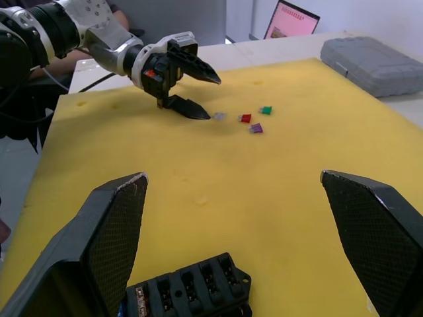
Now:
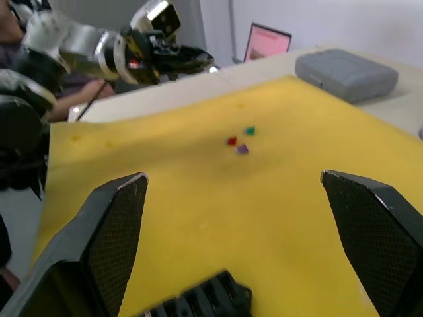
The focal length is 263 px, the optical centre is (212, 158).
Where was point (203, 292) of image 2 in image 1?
[200, 273]
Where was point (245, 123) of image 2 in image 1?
[262, 101]
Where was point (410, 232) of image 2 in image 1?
on the gripper
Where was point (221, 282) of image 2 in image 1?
[221, 265]
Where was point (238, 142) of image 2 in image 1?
[253, 120]
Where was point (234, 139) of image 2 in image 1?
[248, 117]
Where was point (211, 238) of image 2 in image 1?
[213, 217]
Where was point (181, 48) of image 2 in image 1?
moved
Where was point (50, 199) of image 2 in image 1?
[48, 151]
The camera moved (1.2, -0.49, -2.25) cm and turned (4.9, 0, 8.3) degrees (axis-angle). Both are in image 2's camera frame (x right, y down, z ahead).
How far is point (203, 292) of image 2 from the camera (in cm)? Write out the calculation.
Same point in image 1: (200, 273)
Lens distortion: small
With the camera's turn undone = (200, 273) rotated by (-4.9, 0, -8.3) degrees = (219, 301)
Disparity in x = 219 − 203 = 16 px
Pixels from centre = 219 − 212 = 7 px
Depth = (focal length × move right − pixels from centre × move ahead) / disparity = (263 × 1.2 − 7 × (-2.25)) / 16 = (315.6 − (-15.75)) / 16 = 331.35 / 16 = 20.7 cm
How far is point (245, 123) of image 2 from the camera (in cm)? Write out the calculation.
Same point in image 1: (262, 101)
Lens distortion: small
With the camera's turn undone = (262, 101) rotated by (-4.9, 0, -8.3) degrees = (254, 118)
Disparity in x = 254 − 245 = 9 px, too small to triangulate
Depth by eye ≈ 46.4 cm
